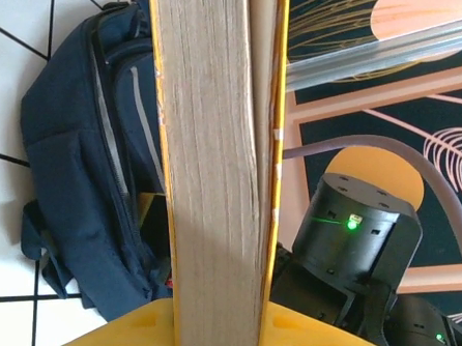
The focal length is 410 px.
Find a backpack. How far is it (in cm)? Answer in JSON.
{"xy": [89, 107], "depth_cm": 29.4}
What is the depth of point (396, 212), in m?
0.25
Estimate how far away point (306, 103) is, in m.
0.86
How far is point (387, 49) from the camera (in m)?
0.79
